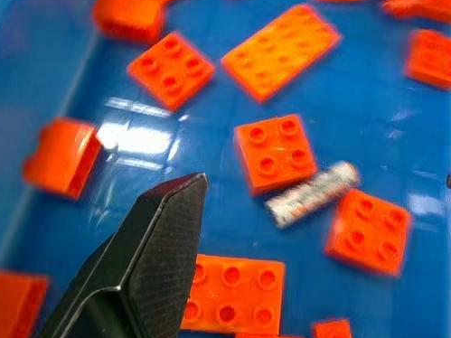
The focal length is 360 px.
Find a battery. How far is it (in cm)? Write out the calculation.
Position in the image: (333, 183)
Endpoints: (273, 215), (356, 170)
Size in the image = √((356 - 273)² + (215 - 170)²) = 94 px
True size ≈ 4.5 cm
Distance = focal length × true size / size in the image = 360 × 4.5 / 94 = 17.2 cm
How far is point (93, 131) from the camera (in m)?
0.16
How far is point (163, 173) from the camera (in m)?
0.17
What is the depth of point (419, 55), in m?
0.20
